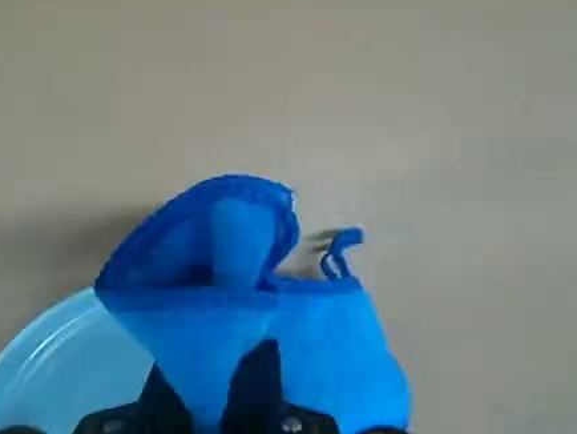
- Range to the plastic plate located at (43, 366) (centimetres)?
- Depth: 23.7 cm.
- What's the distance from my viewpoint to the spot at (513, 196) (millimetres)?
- Approximately 294 mm.
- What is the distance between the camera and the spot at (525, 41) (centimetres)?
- Somewhere near 29.9 cm.
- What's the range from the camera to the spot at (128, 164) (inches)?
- Approximately 10.2 in.
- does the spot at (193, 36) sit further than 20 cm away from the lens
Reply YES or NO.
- YES
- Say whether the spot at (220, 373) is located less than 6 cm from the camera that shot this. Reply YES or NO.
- NO
